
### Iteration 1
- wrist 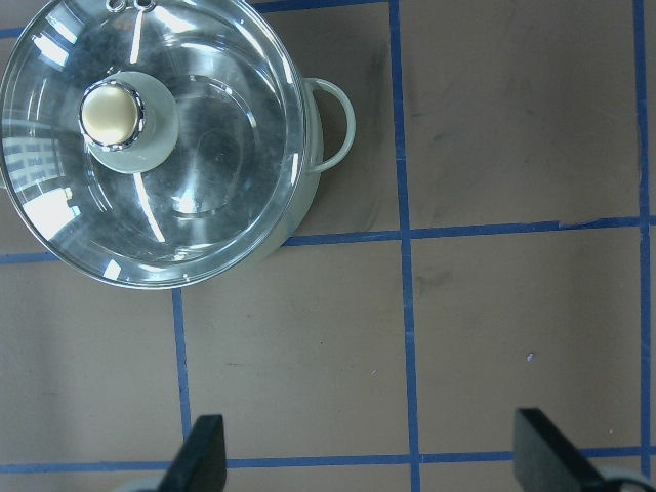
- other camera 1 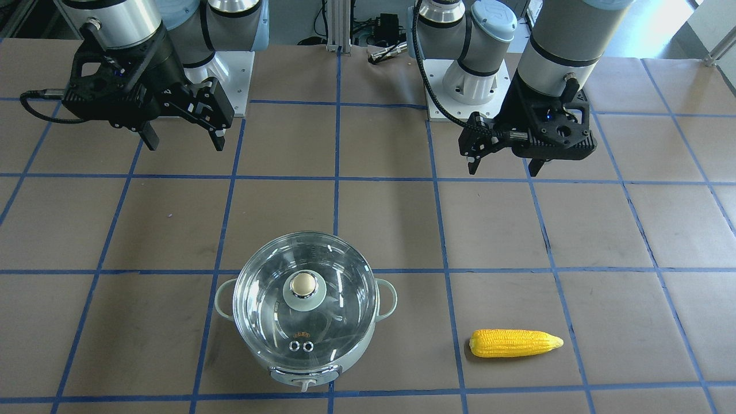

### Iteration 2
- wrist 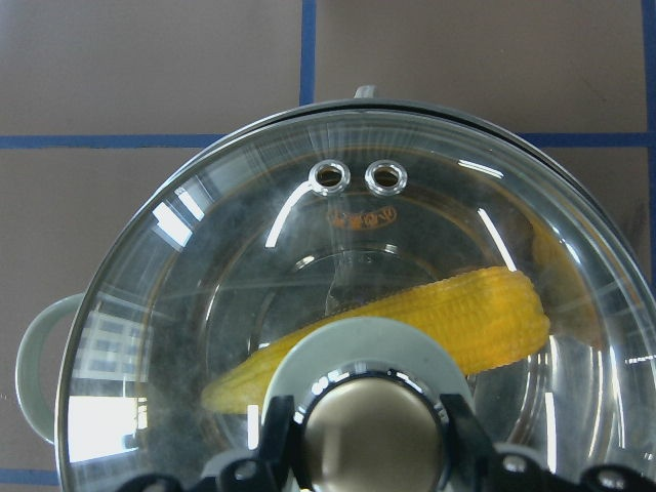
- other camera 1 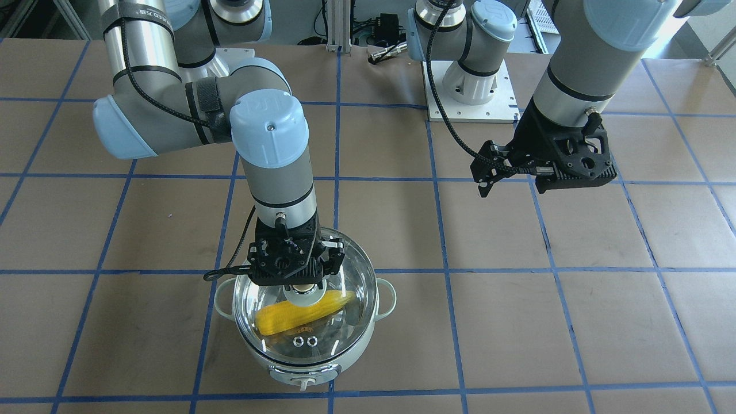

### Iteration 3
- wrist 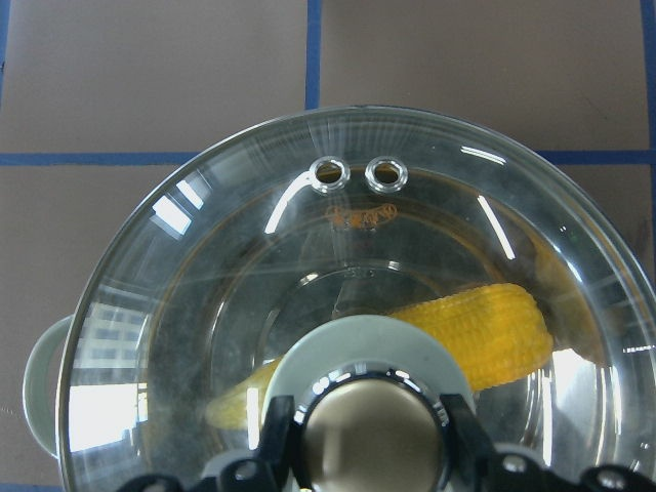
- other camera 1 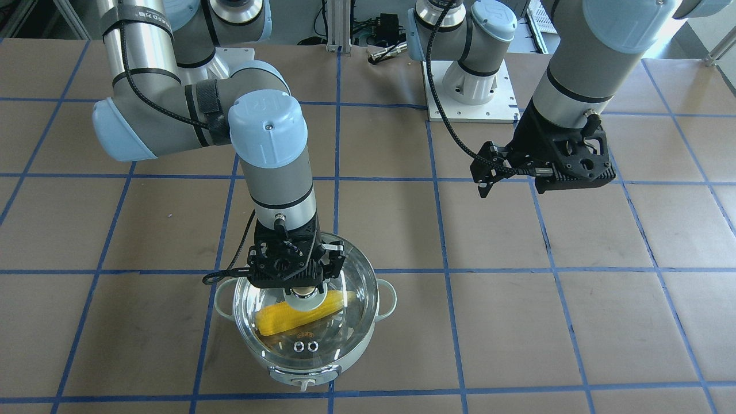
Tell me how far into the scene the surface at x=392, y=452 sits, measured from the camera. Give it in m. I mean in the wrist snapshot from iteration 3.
Close to 0.133 meters.

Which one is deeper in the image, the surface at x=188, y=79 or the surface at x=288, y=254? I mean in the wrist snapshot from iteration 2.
Farther: the surface at x=188, y=79

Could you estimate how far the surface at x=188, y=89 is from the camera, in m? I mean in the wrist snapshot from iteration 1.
It's about 0.432 meters away.

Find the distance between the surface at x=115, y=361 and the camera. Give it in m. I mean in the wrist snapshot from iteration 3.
Close to 0.200 meters.

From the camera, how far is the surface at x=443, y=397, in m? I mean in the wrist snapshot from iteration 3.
Estimated at 0.152 meters.

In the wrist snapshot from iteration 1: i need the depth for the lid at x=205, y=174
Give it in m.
The lid at x=205, y=174 sits about 0.432 meters away.

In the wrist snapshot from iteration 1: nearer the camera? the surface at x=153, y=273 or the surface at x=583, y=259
The surface at x=153, y=273.

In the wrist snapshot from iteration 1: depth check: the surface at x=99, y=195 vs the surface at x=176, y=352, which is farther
Farther: the surface at x=176, y=352

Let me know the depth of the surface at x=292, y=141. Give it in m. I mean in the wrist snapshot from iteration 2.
0.203 meters, roughly.

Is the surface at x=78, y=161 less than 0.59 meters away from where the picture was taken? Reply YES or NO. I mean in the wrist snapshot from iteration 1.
YES

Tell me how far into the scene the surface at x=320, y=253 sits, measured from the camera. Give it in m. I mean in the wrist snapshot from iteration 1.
Roughly 0.493 meters from the viewpoint.

